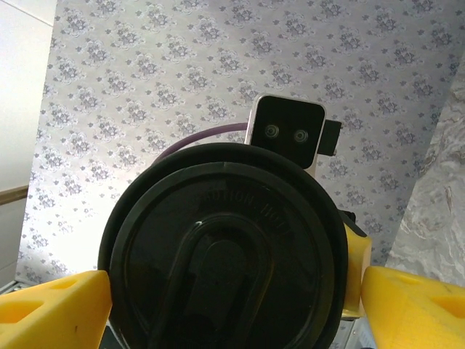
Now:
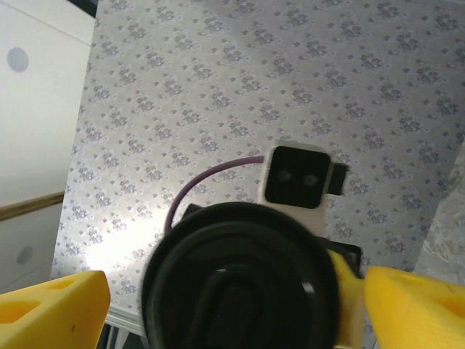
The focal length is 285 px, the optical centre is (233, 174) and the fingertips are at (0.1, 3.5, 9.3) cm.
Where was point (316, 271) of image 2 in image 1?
[318, 215]
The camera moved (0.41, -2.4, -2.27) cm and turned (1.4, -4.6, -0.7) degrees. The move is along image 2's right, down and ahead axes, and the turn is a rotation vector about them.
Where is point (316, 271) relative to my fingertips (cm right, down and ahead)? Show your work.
In image 1: (318, 215)
Lens distortion: small
Corrected for the turn = (318, 215) rotated by (-1.4, 4.6, 0.7) degrees = (343, 225)
Parallax in y = 225 - 271 = -46 px
Pixels from centre = 225 - 174 = 51 px
Depth = (focal length * move down - pixels from centre * move ahead) / parallax = (285 * (-2.4) - 51 * (-2.27)) / (-46) = (-684 - (-115.77)) / (-46) = -568.23 / (-46) = 12.4 cm
Right of the camera = (x - centre x) * depth / focal length = (316 - 233) * 12.4 / 285 = 3.6 cm
Down from the camera = (y - centre y) * depth / focal length = (271 - 174) * 12.4 / 285 = 4.2 cm
Offset = (right, down, depth) - fingertips = (3.6, 4.2, 12.4) - (0.1, 3.5, 9.3) = (3.5, 0.7, 3.1) cm
Between the fingers? no
